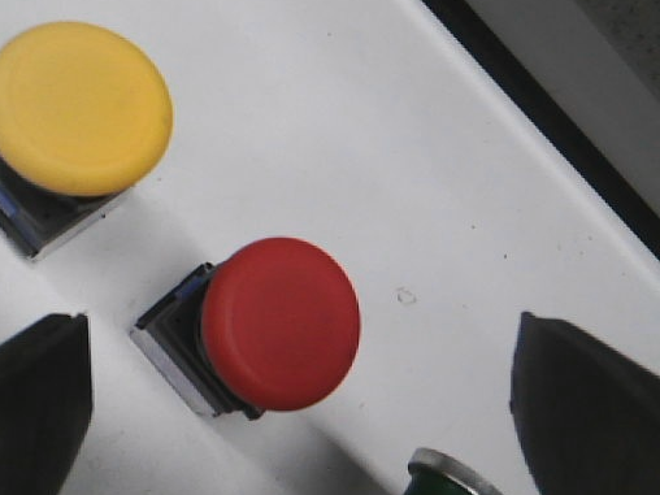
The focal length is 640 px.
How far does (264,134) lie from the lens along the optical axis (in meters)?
0.237

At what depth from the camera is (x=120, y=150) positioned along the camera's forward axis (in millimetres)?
132

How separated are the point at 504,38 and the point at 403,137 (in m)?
0.074

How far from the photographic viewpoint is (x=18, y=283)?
0.612 feet

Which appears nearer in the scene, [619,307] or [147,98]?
[147,98]

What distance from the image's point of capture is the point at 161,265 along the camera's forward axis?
207 millimetres

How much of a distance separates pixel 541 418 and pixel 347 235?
0.490 ft

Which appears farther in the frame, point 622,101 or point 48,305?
point 622,101

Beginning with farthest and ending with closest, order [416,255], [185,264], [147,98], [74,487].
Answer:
[416,255] > [185,264] > [74,487] > [147,98]

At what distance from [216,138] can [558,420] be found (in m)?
0.163

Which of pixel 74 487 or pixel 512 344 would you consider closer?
pixel 74 487

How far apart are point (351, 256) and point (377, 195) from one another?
0.029 m

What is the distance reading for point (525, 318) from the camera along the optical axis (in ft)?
0.359

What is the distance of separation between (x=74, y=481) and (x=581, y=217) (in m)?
0.242

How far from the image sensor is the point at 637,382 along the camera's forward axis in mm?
83

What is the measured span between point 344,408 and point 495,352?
7.4cm

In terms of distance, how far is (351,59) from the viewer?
0.865 feet

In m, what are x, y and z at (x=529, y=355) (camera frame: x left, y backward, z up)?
(-0.032, -0.106, -0.017)

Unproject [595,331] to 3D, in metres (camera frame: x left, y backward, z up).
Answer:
(-0.119, -0.296, -0.038)

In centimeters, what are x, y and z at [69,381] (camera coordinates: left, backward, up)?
(3.9, -9.6, -2.0)

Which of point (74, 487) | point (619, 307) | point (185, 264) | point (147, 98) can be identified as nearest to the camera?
point (147, 98)

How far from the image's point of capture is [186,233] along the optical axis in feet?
0.701

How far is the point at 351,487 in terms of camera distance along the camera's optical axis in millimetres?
223
